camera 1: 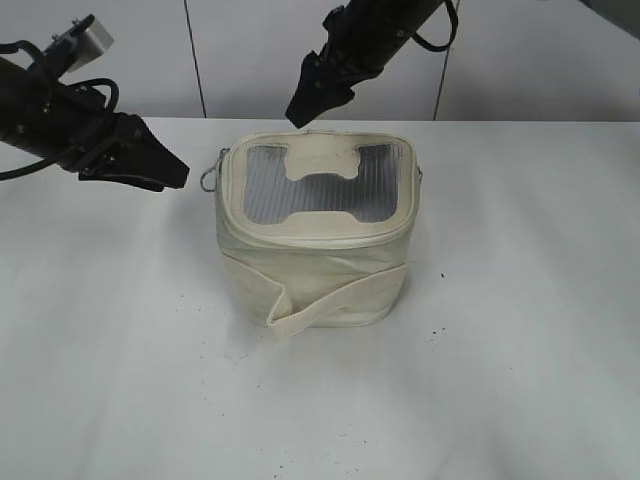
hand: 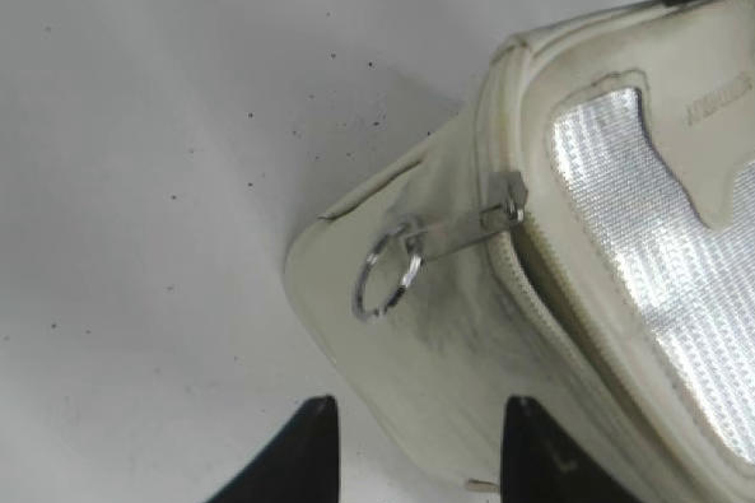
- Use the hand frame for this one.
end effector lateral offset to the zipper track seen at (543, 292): right 2.8 cm
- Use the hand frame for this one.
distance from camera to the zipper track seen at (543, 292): 14.3 cm
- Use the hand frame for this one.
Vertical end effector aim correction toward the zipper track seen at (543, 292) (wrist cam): up
